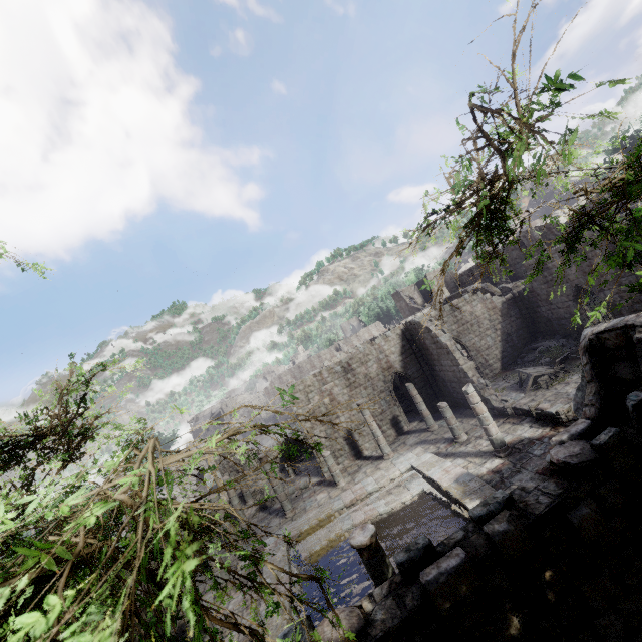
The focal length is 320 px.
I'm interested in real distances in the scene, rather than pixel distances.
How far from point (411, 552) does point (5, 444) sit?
217 inches

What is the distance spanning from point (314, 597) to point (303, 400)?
1162 cm

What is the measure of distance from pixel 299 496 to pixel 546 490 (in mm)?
20260

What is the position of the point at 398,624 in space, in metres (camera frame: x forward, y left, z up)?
(3.71, -0.90, -3.50)

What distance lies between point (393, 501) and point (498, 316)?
17.3 meters

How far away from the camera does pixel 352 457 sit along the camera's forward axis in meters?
23.0

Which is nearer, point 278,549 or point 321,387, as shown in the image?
point 278,549

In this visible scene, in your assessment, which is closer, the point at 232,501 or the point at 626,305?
the point at 626,305

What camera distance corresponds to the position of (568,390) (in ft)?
55.7

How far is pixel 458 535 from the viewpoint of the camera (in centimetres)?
452

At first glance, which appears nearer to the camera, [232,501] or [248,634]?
[248,634]

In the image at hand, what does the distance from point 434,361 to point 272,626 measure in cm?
1699

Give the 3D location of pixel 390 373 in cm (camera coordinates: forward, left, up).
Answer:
(2425, -527, -398)

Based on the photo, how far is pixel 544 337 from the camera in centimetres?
2459

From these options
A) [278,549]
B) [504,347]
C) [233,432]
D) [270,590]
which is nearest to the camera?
[233,432]

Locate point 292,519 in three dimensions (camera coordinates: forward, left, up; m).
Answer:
(18.77, 1.67, -11.58)

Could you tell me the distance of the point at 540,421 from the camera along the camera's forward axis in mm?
15367

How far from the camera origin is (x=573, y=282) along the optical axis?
2103cm

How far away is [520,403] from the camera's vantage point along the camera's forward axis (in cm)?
1841

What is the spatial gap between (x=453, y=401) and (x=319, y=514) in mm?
11993

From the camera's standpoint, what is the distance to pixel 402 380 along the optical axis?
25.4 meters

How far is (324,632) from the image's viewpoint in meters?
3.89

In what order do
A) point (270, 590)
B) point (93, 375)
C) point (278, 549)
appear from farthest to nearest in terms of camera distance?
1. point (278, 549)
2. point (93, 375)
3. point (270, 590)
